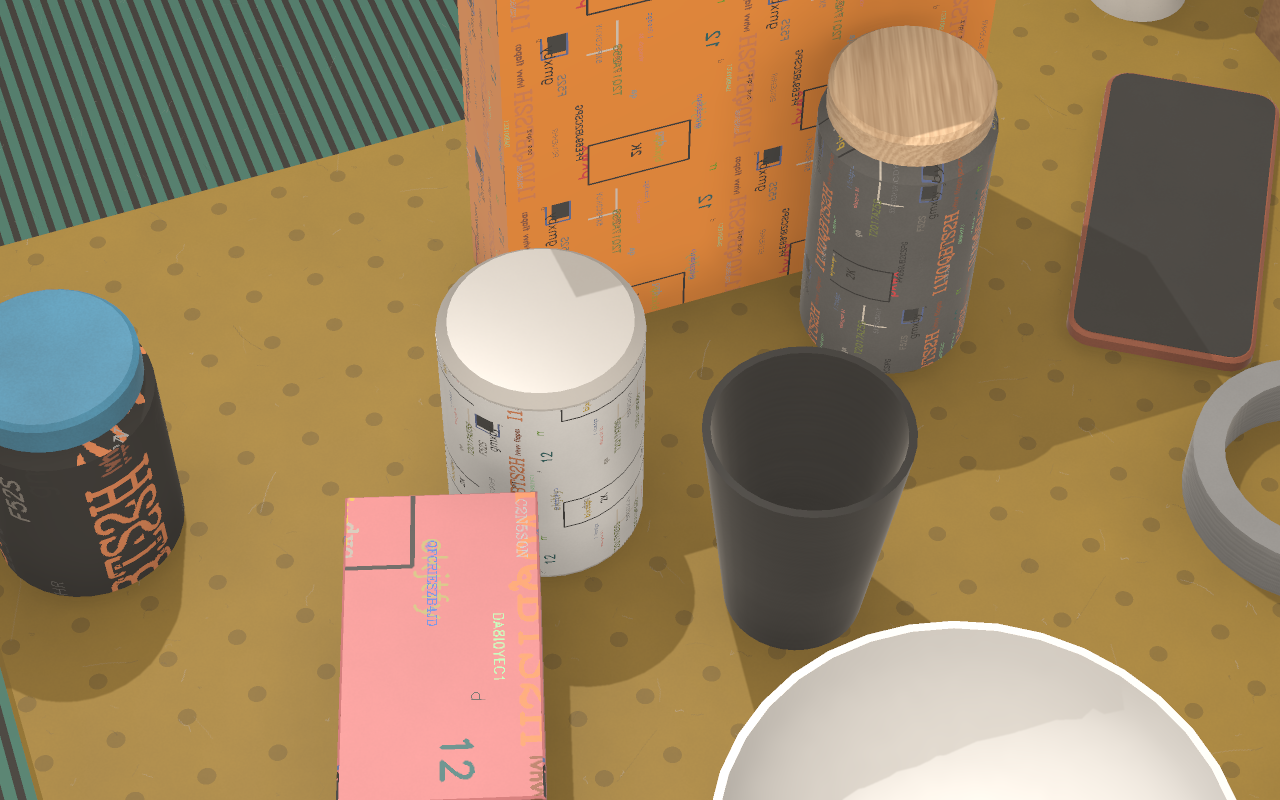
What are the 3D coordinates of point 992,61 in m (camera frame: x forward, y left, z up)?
(1.101, -0.158, 0.151)

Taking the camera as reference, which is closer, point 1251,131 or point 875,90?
point 875,90

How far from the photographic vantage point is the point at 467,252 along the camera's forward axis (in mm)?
1027

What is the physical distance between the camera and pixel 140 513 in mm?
892

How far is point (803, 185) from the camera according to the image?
3.214 ft

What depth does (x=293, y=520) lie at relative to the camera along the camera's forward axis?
3.090ft

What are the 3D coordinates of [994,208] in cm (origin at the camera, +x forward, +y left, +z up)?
(104.6, -15.1, 8.1)

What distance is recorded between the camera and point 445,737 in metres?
0.80

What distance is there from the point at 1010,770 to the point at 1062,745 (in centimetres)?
2.1

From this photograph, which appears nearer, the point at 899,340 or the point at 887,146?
the point at 887,146

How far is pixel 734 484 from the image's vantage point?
83.1 cm

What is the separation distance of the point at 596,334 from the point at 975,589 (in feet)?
0.60

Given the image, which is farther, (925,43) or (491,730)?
(925,43)

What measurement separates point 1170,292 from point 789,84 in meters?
0.19

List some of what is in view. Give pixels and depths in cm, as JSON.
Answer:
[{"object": "phone", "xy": [1176, 223], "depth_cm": 103.1}, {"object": "jar", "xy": [898, 196], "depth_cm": 90.1}]

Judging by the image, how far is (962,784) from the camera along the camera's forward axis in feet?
2.83

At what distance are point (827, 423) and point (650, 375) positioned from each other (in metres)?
0.12

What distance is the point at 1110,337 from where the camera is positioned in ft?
3.26
